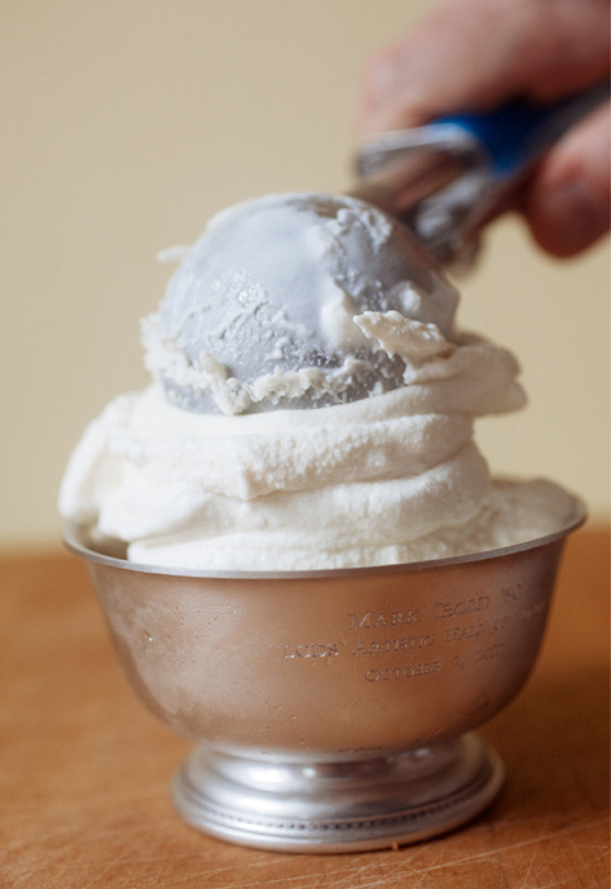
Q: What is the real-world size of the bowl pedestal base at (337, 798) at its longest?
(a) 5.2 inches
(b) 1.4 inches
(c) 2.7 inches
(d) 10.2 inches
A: (c) 2.7 inches
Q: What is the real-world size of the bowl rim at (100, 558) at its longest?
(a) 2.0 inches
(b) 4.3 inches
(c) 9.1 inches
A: (b) 4.3 inches
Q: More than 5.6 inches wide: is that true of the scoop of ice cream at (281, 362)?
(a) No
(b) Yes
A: (a) No
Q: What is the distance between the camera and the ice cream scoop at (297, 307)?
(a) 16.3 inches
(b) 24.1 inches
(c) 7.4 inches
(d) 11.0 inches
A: (d) 11.0 inches
